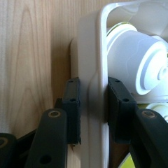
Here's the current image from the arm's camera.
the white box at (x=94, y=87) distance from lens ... 9.1 cm
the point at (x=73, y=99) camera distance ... 7.7 cm
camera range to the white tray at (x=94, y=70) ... 9.1 cm
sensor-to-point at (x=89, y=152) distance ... 9.6 cm
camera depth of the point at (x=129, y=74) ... 10.3 cm
